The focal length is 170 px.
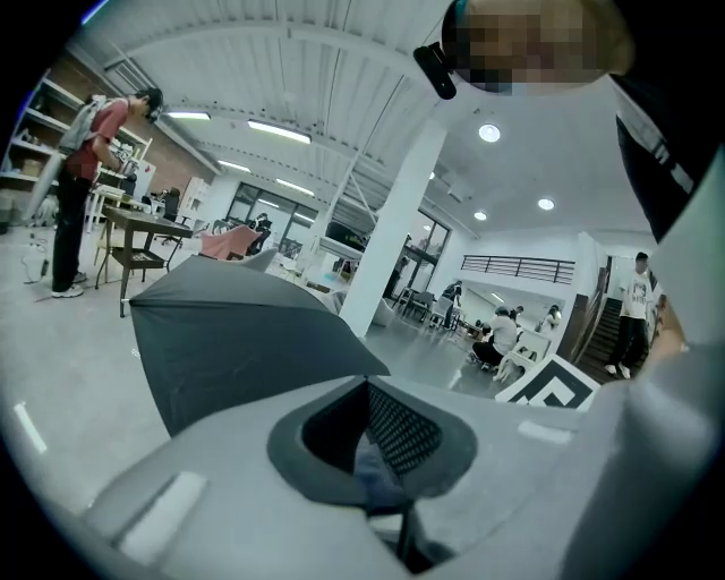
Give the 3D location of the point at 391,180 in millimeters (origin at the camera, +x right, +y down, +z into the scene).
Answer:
(272, -1159, 1577)

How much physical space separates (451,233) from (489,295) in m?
3.231

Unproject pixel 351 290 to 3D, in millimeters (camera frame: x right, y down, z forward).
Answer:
(-119, -15, 1525)

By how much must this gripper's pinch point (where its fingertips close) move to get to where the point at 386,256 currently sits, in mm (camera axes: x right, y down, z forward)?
(182, -365, 1351)

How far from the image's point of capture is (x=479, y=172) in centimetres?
386.6

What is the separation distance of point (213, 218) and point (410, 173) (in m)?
6.190

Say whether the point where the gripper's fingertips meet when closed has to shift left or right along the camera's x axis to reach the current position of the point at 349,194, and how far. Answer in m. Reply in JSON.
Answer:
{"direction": "left", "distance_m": 0.232}

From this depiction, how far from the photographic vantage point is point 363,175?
1.651 m

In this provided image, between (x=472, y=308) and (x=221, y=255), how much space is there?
8.221 metres

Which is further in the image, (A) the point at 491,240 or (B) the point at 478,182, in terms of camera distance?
(A) the point at 491,240

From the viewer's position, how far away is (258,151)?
329.1cm

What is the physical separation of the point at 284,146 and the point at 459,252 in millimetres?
7527

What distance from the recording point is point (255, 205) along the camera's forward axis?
4.553 metres

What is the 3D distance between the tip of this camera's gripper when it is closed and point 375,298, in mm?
1396

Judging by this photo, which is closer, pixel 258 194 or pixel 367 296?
pixel 367 296

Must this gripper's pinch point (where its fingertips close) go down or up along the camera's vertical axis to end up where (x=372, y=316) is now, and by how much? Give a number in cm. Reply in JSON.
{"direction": "down", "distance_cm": 16.6}

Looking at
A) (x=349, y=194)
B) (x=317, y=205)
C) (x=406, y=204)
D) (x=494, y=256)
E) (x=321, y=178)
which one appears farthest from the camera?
(x=494, y=256)

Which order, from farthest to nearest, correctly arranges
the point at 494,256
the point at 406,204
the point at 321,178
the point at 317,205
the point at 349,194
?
the point at 494,256
the point at 317,205
the point at 321,178
the point at 349,194
the point at 406,204

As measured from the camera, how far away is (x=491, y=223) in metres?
5.864

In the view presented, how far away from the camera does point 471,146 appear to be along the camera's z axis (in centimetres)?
316.2

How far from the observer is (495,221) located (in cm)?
558.7

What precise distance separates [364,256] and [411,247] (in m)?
6.158

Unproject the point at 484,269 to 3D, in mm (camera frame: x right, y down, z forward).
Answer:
(4932, -965, 6218)

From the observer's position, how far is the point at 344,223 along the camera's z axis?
7.842ft

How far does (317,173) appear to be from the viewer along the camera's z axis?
3.874 meters

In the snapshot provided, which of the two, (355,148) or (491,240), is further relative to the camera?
(491,240)

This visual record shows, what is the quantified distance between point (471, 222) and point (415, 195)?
7.067m
